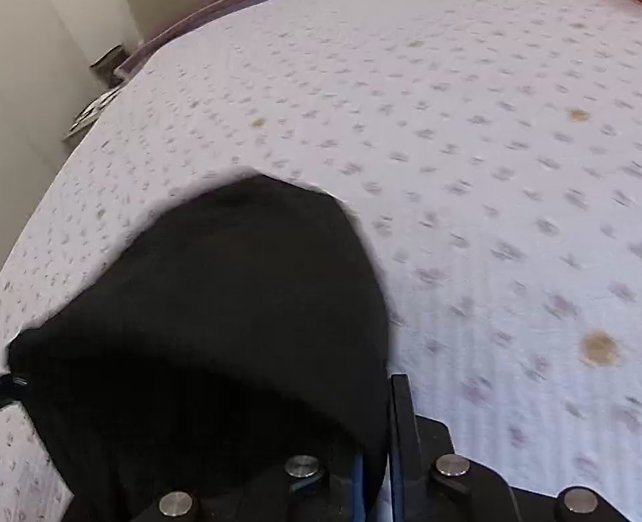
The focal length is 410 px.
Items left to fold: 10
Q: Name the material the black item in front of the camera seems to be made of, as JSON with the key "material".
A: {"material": "fabric"}
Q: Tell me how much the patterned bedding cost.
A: I can't tell what the bedding cost from a photo.
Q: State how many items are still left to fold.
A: There are 10 items left to fold.
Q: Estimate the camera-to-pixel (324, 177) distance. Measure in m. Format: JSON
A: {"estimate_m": 0.325}
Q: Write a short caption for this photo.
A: Gripper with dark fabric over bedding
